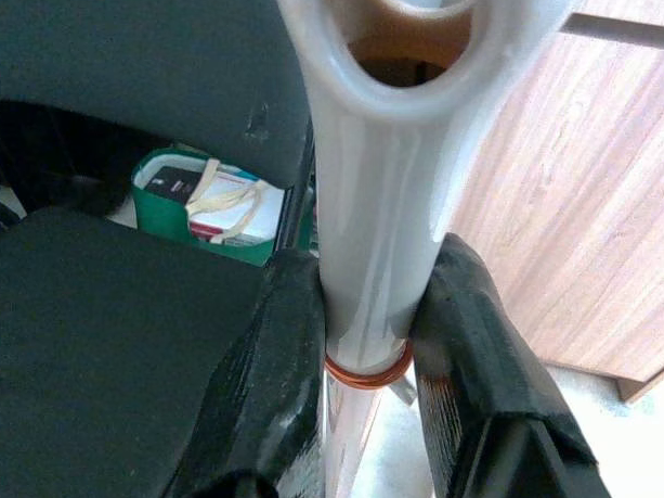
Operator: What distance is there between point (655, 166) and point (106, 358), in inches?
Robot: Somewhere around 27.6 inches.
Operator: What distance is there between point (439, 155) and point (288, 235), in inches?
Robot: Somewhere around 14.7 inches.
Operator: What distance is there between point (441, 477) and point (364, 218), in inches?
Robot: Somewhere around 1.7 inches.
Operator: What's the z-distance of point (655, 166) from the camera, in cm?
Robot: Point (655, 166) sits about 56.8 centimeters away.
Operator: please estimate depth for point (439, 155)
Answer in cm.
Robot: Roughly 5.6 centimeters.
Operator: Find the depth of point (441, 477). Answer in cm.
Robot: 7.1 centimeters.
